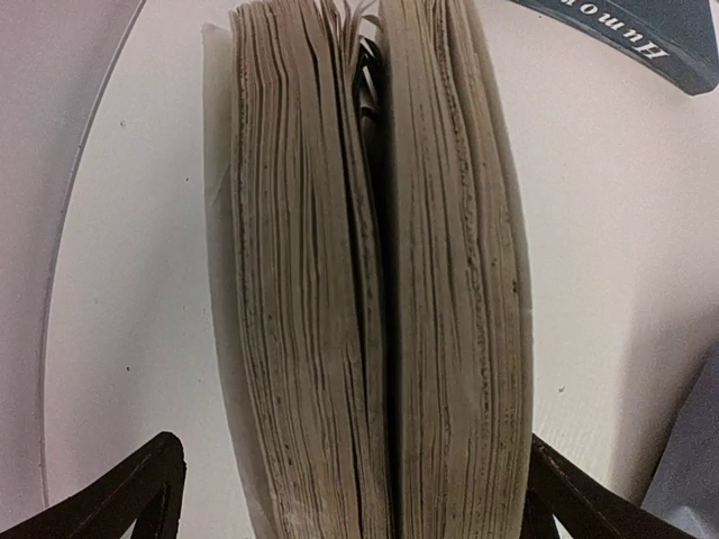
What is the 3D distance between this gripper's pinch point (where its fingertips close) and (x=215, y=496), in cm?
17.0

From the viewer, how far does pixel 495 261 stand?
6.8cm

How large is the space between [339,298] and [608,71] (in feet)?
0.829

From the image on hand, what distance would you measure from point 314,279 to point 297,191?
0.016m

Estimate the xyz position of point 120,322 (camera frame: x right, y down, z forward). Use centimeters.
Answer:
(-14.5, 3.8, 21.1)

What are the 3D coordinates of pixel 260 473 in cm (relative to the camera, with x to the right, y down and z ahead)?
(-1.9, 4.4, 7.0)

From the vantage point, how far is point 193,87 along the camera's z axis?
213 millimetres

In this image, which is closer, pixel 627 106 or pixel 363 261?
pixel 363 261

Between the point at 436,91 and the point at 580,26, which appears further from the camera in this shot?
the point at 580,26

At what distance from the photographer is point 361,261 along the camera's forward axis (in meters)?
0.069

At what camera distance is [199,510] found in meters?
0.203

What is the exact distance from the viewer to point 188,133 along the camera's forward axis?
0.212m

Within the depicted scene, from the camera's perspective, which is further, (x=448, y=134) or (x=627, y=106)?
(x=627, y=106)

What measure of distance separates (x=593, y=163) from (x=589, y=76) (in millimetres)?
61

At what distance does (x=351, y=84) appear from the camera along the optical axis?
7.1 centimetres

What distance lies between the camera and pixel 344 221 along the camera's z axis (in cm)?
6.9

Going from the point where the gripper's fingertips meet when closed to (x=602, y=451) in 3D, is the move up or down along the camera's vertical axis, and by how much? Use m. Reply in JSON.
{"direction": "down", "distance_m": 0.068}

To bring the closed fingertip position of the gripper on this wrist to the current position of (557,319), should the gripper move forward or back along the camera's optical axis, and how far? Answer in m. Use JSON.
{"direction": "forward", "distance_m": 0.098}

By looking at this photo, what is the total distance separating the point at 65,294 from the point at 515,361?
274 mm

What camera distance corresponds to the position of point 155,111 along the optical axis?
215 mm

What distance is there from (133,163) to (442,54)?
0.217 m

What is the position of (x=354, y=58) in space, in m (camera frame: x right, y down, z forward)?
(0.001, -0.042, 0.072)

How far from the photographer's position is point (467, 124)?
6.9 cm

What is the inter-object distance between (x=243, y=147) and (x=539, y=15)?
9.51 inches

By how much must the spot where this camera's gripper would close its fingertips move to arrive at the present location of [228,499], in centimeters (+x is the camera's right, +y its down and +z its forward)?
(-7.7, 9.8, 10.8)
